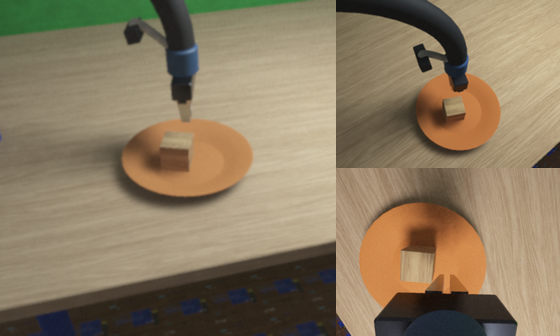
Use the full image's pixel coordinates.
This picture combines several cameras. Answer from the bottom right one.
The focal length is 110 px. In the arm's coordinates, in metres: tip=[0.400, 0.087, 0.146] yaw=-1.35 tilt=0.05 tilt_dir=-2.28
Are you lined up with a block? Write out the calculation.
Block: at (418, 264)
Where the gripper would land: (446, 265)
Gap right in the image ≈ -0.045 m
Gap up in the image ≈ 0.019 m
Image right, in the arm's axes = (cos(yaw), sin(yaw)) = (cos(-1.35), sin(-1.35)) = (0.219, -0.976)
Image up, in the arm's axes = (-sin(yaw), cos(yaw)) = (0.976, 0.219)
Move = gap right × image right + gap up × image up = -0.045 × (0.219, -0.976) + 0.019 × (0.976, 0.219) = (0.009, 0.048) m
Target = tip + move = (0.400, 0.087) + (0.009, 0.048) = (0.409, 0.135) m
Distance to move = √(0.009² + 0.048²) = 0.049 m
Lined up (within 0.02 m)? 0.049 ≥ 0.02, so no
